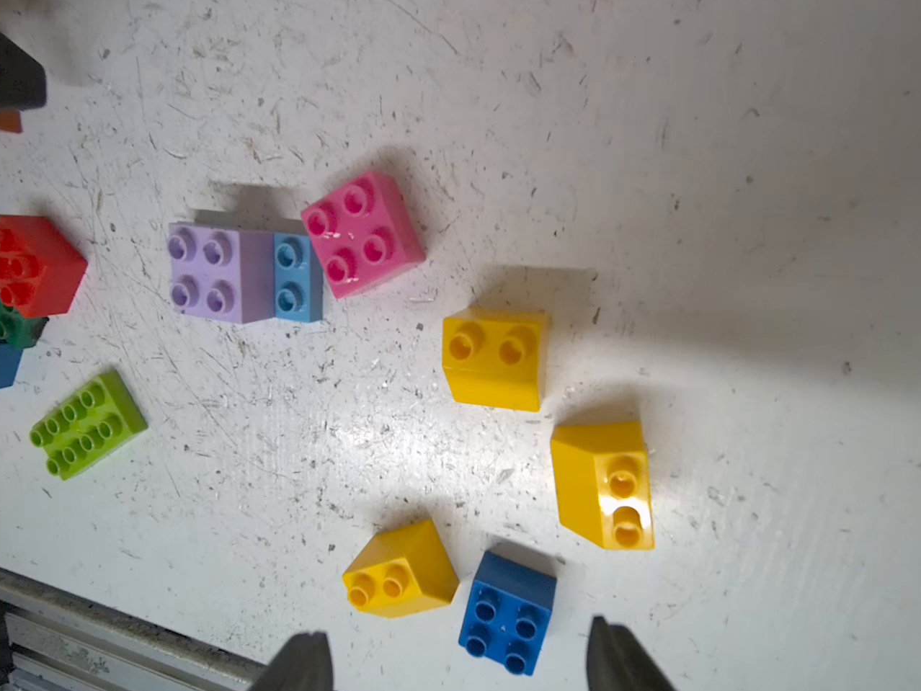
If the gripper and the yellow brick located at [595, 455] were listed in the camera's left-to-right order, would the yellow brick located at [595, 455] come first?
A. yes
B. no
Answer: B. no
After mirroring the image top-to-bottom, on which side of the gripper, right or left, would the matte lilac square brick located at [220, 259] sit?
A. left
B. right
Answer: A. left
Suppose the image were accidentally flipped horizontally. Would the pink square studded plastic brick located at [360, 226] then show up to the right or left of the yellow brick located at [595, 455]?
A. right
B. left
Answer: A. right
